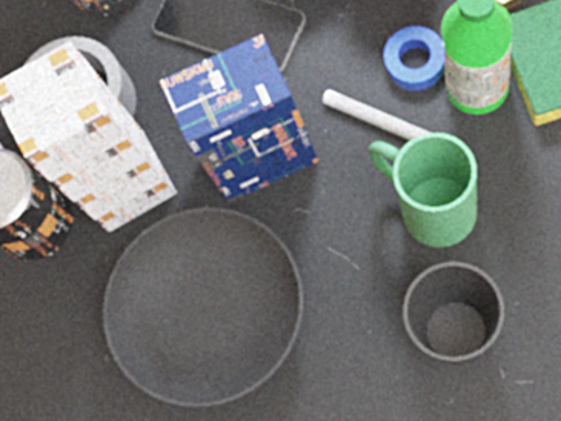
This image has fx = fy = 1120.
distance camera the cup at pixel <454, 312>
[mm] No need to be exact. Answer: 981 mm.
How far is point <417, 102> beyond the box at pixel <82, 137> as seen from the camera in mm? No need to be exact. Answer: 163 mm.
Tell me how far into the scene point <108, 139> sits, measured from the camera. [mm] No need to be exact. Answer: 910 mm.
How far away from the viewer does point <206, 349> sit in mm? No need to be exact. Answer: 1011 mm.
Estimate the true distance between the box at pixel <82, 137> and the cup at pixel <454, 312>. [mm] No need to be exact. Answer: 354 mm.
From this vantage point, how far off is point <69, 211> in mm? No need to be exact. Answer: 1064 mm.
